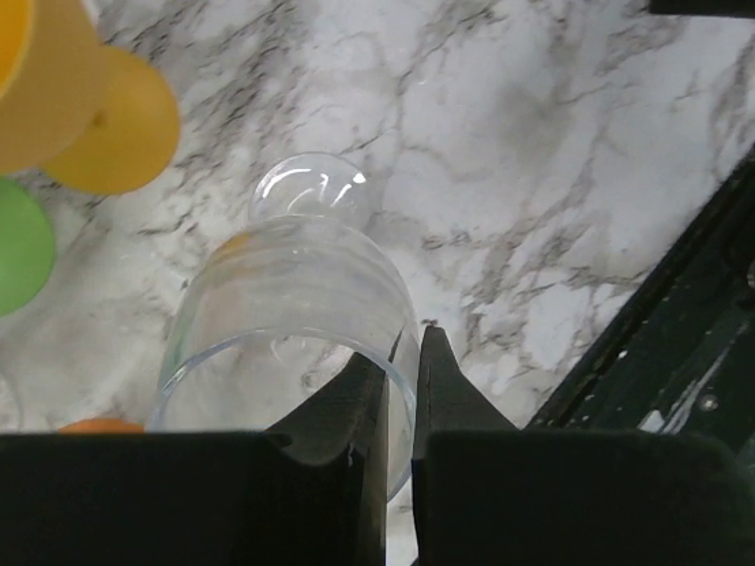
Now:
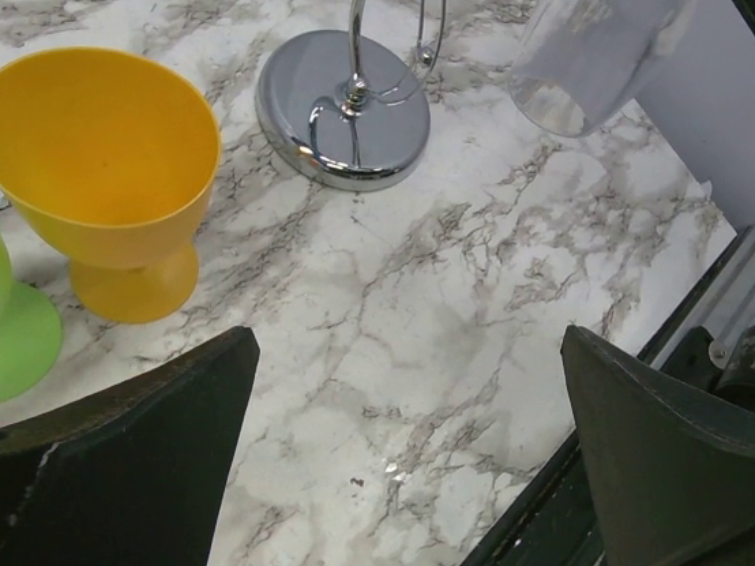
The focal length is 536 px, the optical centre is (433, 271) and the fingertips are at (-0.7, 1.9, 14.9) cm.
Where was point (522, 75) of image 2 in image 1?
out of view
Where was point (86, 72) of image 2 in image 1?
out of view
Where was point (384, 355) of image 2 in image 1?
[440, 169]
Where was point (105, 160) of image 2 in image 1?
out of view
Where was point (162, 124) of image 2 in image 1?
out of view
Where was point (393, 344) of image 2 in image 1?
[448, 152]
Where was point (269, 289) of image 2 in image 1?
[274, 112]
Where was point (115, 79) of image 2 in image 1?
out of view
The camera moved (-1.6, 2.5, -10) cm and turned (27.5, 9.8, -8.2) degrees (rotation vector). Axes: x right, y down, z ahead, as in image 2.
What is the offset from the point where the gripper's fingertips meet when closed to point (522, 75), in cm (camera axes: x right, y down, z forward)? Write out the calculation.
Same point in image 1: out of view, so can't triangulate
Estimated depth ≈ 26.4 cm
Right of the camera = (x - centre x) × depth / focal length = (522 - 433) × 26.4 / 536 = 4.4 cm
Down from the camera = (y - centre y) × depth / focal length = (75 - 271) × 26.4 / 536 = -9.7 cm
Offset = (right, down, depth) - fingertips = (4.4, -9.7, 26.4) - (-0.7, 1.9, 14.9) = (5.1, -11.6, 11.5) cm
Between the fingers? no
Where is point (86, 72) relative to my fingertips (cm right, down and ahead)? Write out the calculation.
Same point in image 1: out of view, so can't triangulate
Estimated depth ≈ 22.4 cm
Right of the camera ≈ -14.7 cm
Down from the camera ≈ -8.4 cm
Offset = (right, down, depth) - fingertips = (-14.7, -8.4, 22.4) - (-0.7, 1.9, 14.9) = (-14.0, -10.3, 7.5) cm
Between the fingers? no
